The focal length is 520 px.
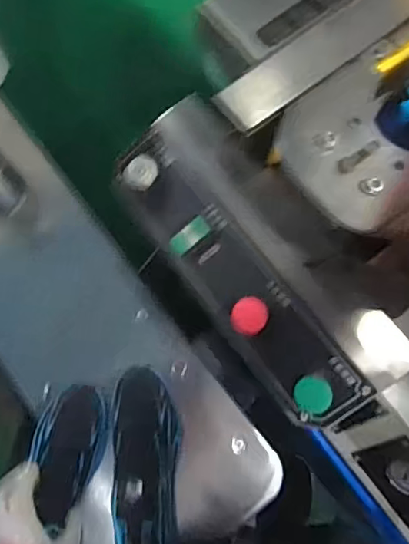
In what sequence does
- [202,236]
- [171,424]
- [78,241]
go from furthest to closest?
[78,241] → [171,424] → [202,236]

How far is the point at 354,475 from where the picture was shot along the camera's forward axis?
0.851 m

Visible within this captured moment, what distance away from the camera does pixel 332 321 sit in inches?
25.34

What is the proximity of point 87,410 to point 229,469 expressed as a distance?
8.81 inches

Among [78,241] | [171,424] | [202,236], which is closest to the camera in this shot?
[202,236]

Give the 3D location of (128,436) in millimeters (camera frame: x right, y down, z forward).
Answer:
(-102, 212, 704)

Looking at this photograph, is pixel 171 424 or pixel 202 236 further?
pixel 171 424

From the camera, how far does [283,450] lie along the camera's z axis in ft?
2.560

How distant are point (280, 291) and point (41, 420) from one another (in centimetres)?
38.0

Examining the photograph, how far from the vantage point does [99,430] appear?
28.90 inches

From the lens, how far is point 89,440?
0.706 metres

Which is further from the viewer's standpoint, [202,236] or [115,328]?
[115,328]

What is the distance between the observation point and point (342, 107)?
0.572 m

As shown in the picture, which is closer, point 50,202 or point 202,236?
point 202,236

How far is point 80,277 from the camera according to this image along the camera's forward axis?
80.6 centimetres

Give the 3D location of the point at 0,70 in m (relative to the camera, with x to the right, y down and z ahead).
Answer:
(-0.356, -0.352, 0.849)

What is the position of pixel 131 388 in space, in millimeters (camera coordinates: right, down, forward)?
(-101, 158, 735)

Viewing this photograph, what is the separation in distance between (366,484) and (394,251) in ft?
1.488

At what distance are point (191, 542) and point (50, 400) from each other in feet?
0.874

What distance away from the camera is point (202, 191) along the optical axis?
670mm

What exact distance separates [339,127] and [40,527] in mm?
545

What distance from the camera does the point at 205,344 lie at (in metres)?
0.806

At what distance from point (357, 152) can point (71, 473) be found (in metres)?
0.516
